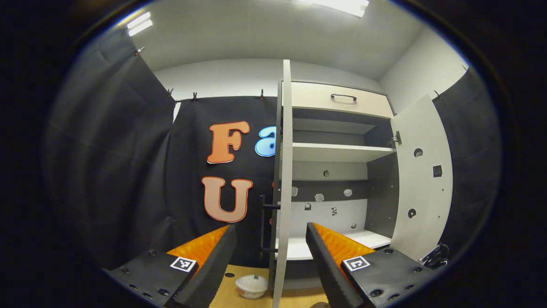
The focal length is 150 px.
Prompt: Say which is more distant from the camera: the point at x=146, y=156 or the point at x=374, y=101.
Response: point at x=146, y=156

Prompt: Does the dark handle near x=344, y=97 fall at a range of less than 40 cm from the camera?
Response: no

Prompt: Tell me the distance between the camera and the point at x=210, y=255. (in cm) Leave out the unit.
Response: 8.0

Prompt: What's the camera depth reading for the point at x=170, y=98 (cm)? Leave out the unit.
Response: 92.4

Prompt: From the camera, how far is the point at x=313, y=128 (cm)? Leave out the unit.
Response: 77.0

